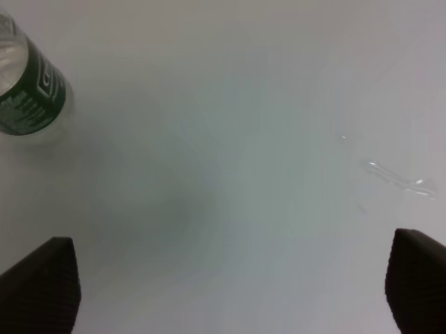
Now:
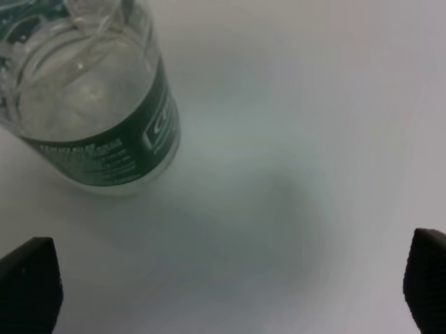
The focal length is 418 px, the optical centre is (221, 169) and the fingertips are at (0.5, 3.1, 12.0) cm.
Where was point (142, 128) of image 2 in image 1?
[34, 82]
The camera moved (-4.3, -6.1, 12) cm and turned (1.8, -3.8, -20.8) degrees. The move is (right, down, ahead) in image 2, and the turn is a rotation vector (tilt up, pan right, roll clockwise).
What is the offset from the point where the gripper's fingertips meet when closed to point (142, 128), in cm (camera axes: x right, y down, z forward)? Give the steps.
Match in image 1: (34, 82)
Lens distortion: small
Without the rotation = (34, 82) rotated by (-1.8, 3.8, 20.8) degrees = (106, 43)
Shift in y = 43 - 128 = -85 px
Pixels from centre = 43 - 169 = -126 px
Depth = (focal length * move down - pixels from centre * move ahead) / shift = (418 * (-6.1) - (-126) * 12) / (-85) = (-2549.8 - (-1512)) / (-85) = -1037.8 / (-85) = 12.2 cm
Right of the camera = (x - centre x) * depth / focal length = (142 - 221) * 12.2 / 418 = -2.3 cm
Down from the camera = (y - centre y) * depth / focal length = (128 - 169) * 12.2 / 418 = -1.2 cm
From the fingertips = (right, down, depth) - fingertips = (-2.3, -1.2, 12.2) - (0.5, 3.1, 12.0) = (-2.8, -4.3, 0.2) cm
Is that point where the fingertips would close? no
